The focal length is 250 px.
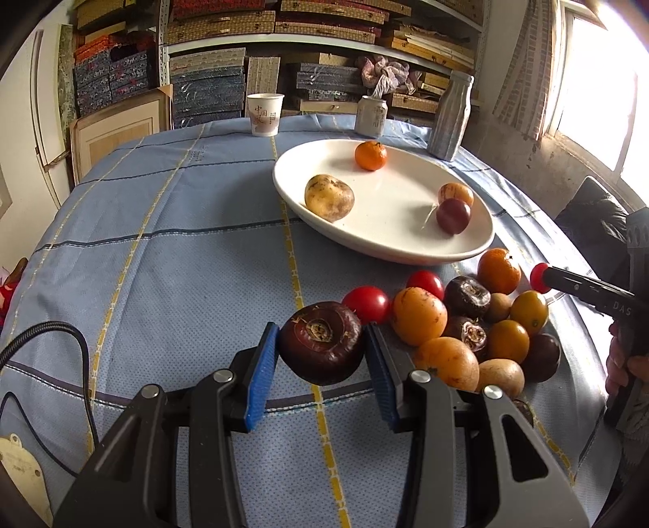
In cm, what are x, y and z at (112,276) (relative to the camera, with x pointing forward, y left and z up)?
(16.8, 18.8, -0.8)

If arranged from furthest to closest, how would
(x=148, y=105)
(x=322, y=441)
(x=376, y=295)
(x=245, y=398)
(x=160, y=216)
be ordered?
(x=148, y=105)
(x=160, y=216)
(x=376, y=295)
(x=322, y=441)
(x=245, y=398)

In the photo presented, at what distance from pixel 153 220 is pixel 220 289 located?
136mm

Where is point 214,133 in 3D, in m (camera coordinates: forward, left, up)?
(0.431, 0.220, 0.279)

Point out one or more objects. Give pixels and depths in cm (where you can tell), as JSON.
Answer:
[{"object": "dark brown bulb", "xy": [321, 348], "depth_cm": 10.6}, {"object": "white dish", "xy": [390, 243]}]

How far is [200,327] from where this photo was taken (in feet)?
0.502

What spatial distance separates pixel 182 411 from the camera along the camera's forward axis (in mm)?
62

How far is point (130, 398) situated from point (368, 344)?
150 millimetres

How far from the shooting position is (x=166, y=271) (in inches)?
7.15

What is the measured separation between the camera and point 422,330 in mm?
138

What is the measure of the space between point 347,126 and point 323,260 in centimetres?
46.0

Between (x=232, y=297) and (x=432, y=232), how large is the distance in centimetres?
20.2

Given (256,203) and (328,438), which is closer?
(328,438)

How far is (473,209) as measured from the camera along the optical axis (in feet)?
0.859

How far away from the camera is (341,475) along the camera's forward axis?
0.098m

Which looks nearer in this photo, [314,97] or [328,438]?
[328,438]

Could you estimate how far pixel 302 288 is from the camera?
0.186 metres

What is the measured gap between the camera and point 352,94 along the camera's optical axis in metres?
1.137
